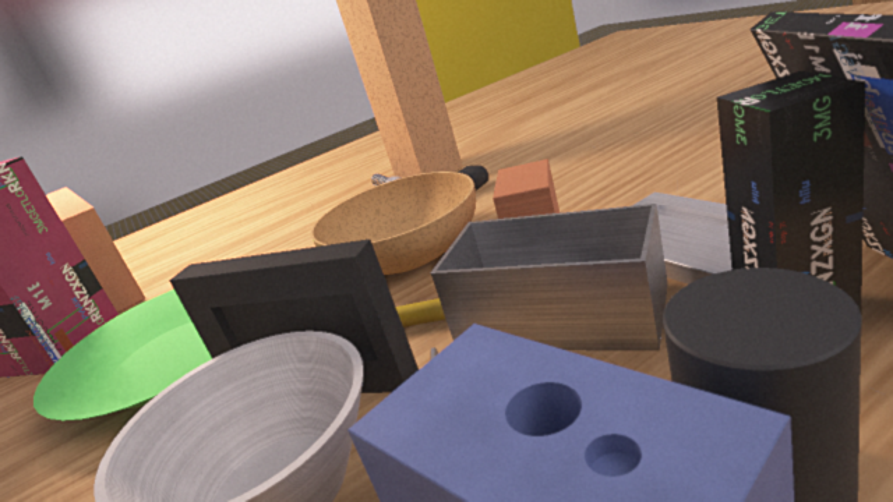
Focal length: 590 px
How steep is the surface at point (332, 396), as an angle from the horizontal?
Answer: approximately 62 degrees
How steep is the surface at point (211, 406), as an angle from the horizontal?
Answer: approximately 63 degrees
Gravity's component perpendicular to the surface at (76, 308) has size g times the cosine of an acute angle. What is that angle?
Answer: approximately 90 degrees
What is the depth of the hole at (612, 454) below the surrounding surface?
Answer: approximately 0.8 centimeters
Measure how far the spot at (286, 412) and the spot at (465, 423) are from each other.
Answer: approximately 17.5 centimeters
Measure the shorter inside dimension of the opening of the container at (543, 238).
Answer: approximately 6.4 centimeters
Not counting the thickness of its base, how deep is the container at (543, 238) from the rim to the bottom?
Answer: approximately 5.4 centimeters
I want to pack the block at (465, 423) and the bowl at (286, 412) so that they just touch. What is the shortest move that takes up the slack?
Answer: approximately 3.1 centimeters
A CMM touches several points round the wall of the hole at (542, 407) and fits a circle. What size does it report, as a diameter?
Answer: approximately 2.6 centimeters
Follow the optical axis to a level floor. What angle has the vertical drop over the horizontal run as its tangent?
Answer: approximately 24 degrees
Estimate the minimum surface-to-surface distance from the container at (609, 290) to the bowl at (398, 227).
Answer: approximately 5.0 centimeters
